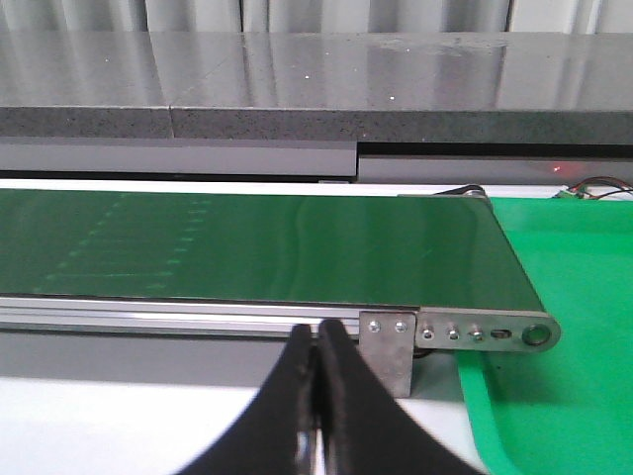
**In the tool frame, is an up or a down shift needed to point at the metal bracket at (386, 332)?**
It's down.

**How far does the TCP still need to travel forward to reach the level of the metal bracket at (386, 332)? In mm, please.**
Estimated 158 mm.

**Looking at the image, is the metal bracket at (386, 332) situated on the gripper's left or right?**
Right, that's it.

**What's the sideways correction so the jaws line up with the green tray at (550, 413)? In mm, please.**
It comes to 144 mm to the right.

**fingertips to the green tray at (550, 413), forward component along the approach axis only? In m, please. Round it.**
0.15 m in the pointing direction.

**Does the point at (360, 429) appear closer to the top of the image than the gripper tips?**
No.

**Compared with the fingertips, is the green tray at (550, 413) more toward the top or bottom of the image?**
The green tray at (550, 413) is closer to the bottom edge than the fingertips.

